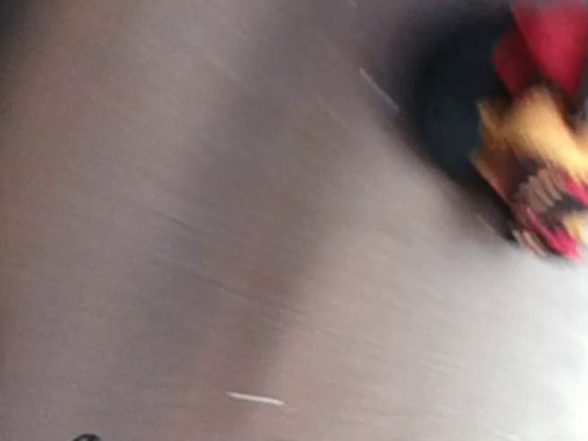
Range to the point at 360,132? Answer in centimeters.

23.3 cm

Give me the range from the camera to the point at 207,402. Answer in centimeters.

22.9 cm

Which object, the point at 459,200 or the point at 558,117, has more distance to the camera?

the point at 459,200

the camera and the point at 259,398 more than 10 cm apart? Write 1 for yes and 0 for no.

1

